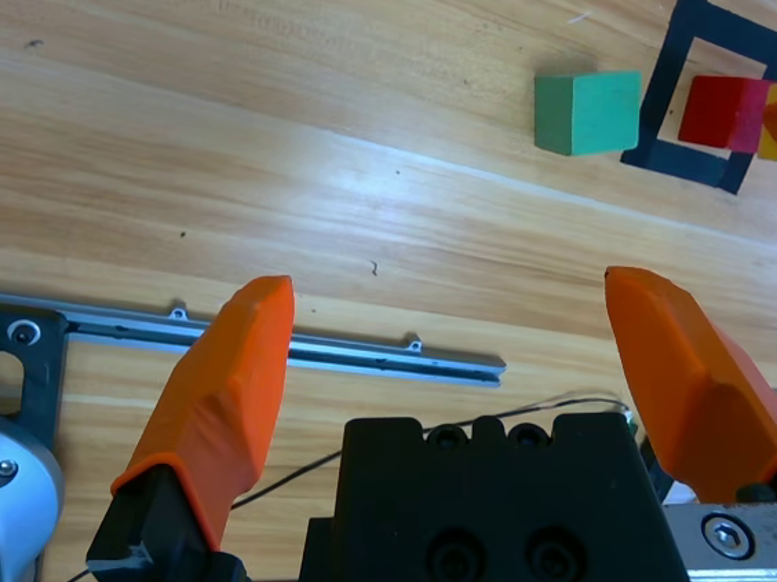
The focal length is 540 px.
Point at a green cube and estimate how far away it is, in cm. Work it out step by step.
Location: (587, 112)
Opposite edges: (535, 113), (638, 113)
Span in the image = 638 - 535 = 103 px
True span ~ 5.5 cm
Depth = focal length * true span / span in the image = 540 * 5.5 / 103 = 28.8 cm
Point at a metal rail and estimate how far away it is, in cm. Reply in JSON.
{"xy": [323, 347], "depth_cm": 31.1}
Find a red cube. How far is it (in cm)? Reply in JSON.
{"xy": [722, 112], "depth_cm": 31.2}
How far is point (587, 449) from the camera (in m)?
0.075
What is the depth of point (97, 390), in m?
0.292
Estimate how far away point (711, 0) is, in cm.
31.9
